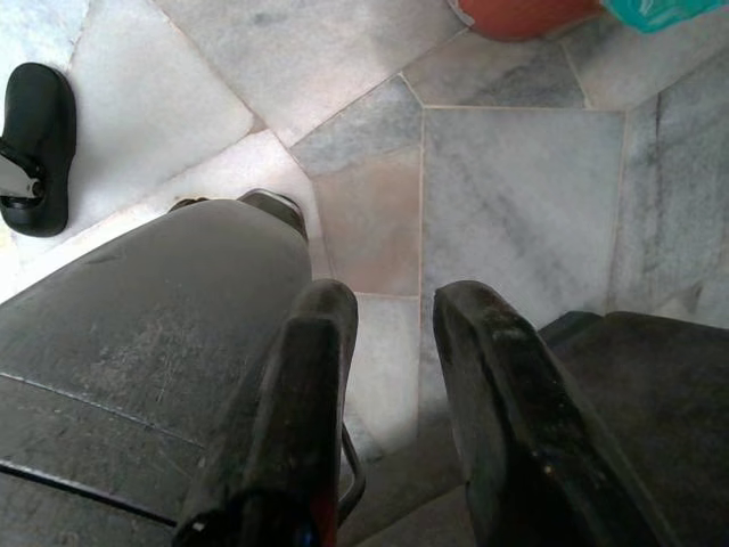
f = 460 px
**Question:** which one closer to camera, the spot at pixel [170, 327] or the spot at pixel [219, 160]? Format: JSON
**Answer:** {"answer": "spot at pixel [170, 327]"}

**Question:** From where this photo was taken, how far away is the spot at pixel [575, 164], in cm? Format: JSON
**Answer:** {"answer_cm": 63.4}

**Question:** What depth would a depth sensor at the camera report for the spot at pixel [387, 210], in cm? Format: JSON
**Answer:** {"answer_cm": 61.3}

**Question:** Which lies at the greater depth: the spot at pixel [684, 178] or the spot at pixel [117, 323]? Format: JSON
**Answer:** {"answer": "spot at pixel [684, 178]"}

**Question:** Distance from the spot at pixel [170, 327] to the spot at pixel [387, 210], in cm? Format: JSON
**Answer:** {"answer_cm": 51.7}

